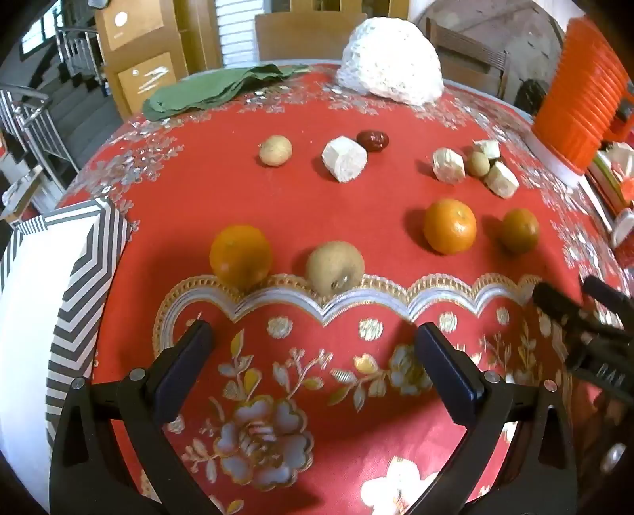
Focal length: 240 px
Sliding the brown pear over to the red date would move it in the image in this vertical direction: up.
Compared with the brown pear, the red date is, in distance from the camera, farther.
